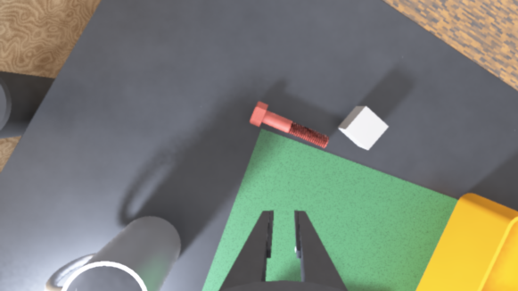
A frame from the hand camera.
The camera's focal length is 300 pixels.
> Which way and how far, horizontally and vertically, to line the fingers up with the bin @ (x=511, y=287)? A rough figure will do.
0.32 meters right, 0.24 meters down.
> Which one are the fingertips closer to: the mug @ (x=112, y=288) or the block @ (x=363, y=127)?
The block.
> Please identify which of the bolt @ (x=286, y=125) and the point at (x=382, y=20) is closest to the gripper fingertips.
The bolt @ (x=286, y=125).
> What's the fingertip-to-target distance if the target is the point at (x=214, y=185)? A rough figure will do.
0.24 meters.
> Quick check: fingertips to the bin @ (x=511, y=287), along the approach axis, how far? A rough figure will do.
0.22 meters.
